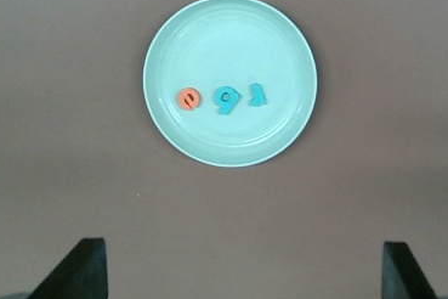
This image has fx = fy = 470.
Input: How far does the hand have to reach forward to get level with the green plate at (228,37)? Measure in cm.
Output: 39.6
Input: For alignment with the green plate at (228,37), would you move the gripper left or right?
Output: left
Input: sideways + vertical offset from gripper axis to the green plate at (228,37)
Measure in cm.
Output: left by 4.5; up by 6.5
